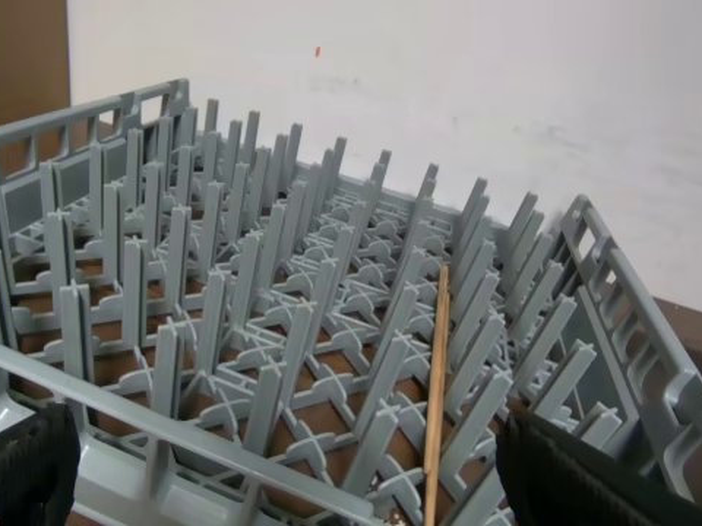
Fingertips: closer than 7in to the wooden chopstick at 440,335? Answer in JSON.
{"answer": false}
